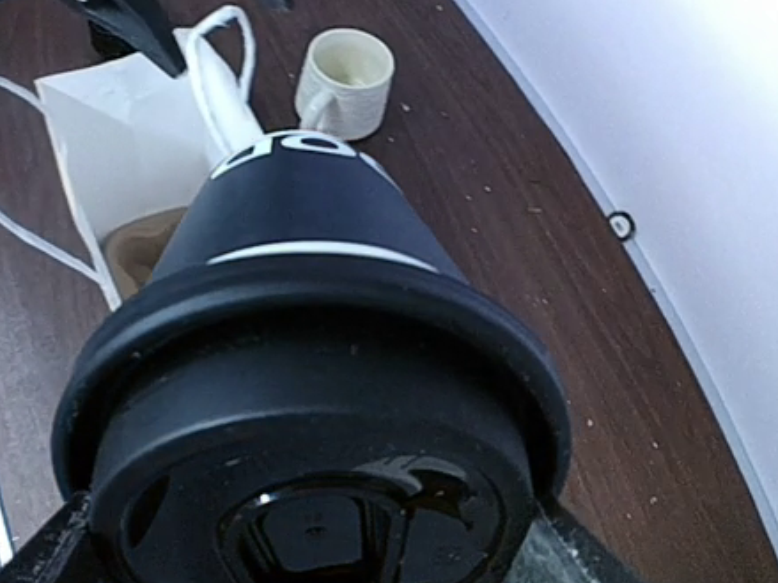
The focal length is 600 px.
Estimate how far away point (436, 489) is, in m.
0.075
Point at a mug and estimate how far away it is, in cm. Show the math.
Pixel: (339, 50)
Edge pixels: (301, 71), (387, 94)
Size in pixels = sqrt((387 - 301)**2 + (94 - 71)**2) = 89 px
Actual size ~ 9.3 cm
Distance = focal length * actual size / size in pixels = 600 * 9.3 / 89 = 62.7 cm
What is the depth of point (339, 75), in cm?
69.1
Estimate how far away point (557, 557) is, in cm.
6.8
